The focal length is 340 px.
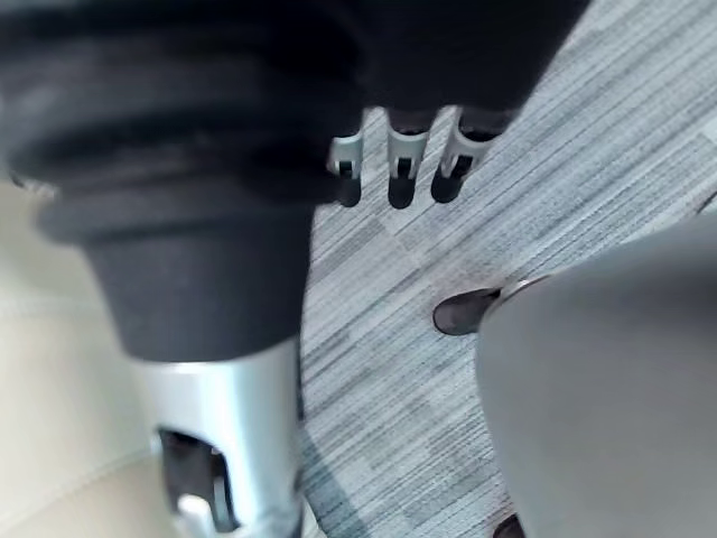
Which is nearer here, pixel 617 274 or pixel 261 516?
pixel 261 516

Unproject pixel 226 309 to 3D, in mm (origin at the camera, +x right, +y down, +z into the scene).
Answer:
(-22, 5, 60)

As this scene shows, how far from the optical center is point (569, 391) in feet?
0.51

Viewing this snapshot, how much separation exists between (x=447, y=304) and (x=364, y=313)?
0.480 feet

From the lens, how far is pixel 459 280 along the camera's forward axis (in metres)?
0.58

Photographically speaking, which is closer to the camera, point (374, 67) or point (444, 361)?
point (374, 67)

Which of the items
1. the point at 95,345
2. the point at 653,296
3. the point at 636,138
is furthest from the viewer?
the point at 636,138

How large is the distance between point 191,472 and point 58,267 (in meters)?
0.46

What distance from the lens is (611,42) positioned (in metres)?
0.57

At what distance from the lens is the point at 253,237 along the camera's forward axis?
0.06 m

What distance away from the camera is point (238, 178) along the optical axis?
52 mm

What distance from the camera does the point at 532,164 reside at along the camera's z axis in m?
0.58

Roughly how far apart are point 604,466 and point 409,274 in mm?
472

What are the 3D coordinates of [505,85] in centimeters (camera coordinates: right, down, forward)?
(3.4, -4.2, 7.3)

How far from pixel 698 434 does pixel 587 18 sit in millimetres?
765

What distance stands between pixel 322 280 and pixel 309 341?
115 mm

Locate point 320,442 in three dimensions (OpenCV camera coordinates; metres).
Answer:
(-0.048, 0.284, 0.594)

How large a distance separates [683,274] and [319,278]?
54.9 cm

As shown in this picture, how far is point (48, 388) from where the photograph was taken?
1.059 ft

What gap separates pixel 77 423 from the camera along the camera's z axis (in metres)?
0.32

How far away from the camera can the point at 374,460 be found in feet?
1.86

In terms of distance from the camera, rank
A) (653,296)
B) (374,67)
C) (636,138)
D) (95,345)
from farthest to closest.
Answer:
(636,138) → (95,345) → (653,296) → (374,67)
